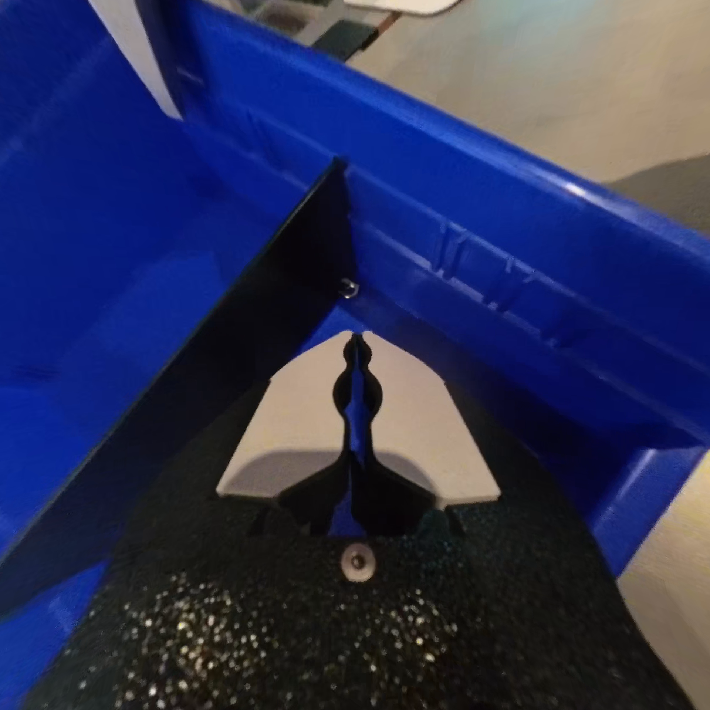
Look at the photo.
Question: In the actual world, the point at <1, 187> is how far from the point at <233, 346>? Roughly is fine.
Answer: 0.15 m

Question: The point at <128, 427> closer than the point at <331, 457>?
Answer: no

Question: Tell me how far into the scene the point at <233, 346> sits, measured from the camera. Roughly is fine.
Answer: 0.11 m

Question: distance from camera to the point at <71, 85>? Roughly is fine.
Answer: 0.14 m

